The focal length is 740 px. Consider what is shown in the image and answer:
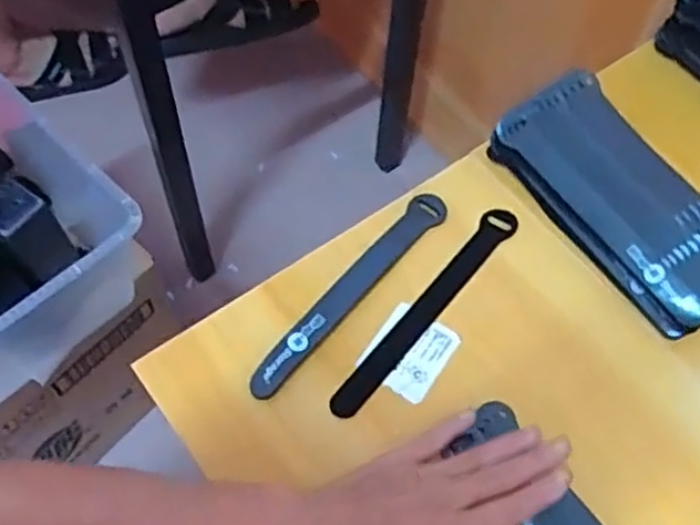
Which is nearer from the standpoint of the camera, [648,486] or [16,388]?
[648,486]

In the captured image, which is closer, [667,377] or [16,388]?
[667,377]

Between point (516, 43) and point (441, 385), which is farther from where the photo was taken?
point (516, 43)

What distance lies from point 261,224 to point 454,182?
2.046 ft

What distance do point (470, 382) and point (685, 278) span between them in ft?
0.538

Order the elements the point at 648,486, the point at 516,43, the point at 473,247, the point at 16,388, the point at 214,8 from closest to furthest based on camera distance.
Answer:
1. the point at 648,486
2. the point at 473,247
3. the point at 16,388
4. the point at 214,8
5. the point at 516,43

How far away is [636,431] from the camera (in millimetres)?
477

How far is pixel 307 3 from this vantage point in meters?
1.036

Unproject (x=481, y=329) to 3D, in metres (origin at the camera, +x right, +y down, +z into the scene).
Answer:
(0.090, 0.046, 0.503)

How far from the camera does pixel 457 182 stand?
1.848ft

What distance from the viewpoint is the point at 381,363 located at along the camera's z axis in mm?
488

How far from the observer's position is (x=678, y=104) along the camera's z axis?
0.614m

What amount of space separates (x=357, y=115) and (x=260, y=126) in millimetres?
191

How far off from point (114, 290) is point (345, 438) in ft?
1.079

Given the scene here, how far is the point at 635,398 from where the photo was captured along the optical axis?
0.487 metres

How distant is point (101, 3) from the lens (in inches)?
45.37

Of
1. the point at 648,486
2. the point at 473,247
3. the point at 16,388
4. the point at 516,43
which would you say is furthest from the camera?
the point at 516,43

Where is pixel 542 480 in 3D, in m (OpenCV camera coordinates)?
(0.110, 0.125, 0.418)

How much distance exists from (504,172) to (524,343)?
143 millimetres

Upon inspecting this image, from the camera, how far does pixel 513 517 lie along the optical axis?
0.408m

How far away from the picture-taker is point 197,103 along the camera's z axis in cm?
118.6

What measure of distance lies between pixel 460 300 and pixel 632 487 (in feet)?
0.536

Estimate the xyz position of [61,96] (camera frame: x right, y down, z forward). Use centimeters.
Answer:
(-48.8, -27.9, 126.0)
